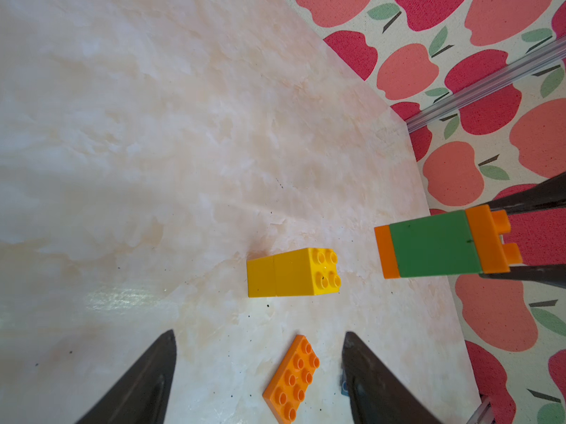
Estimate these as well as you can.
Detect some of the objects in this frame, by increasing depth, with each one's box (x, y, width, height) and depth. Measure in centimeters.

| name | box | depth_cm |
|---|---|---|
| orange toy brick | [374, 225, 26, 54] | 15.6 |
| yellow toy block | [247, 248, 94, 49] | 17.6 |
| orange toy brick | [263, 335, 57, 89] | 20.2 |

